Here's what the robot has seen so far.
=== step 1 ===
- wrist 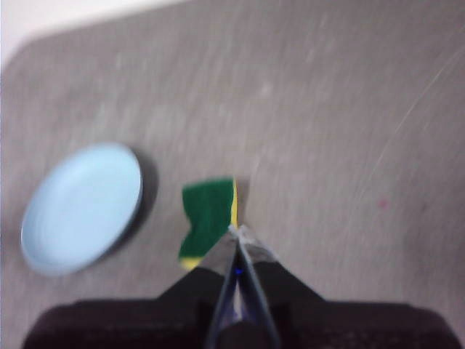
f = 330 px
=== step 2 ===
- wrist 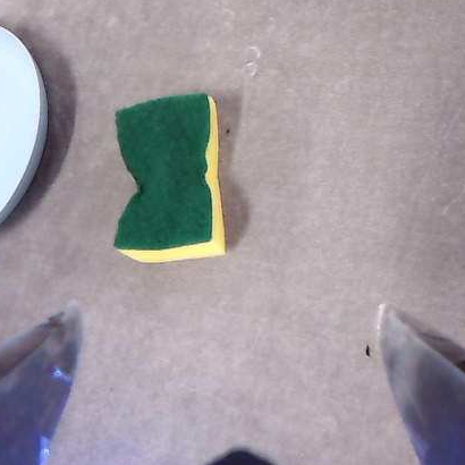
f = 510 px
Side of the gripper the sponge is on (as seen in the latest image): left
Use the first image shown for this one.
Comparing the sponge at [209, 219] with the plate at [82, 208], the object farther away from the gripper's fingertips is the plate.
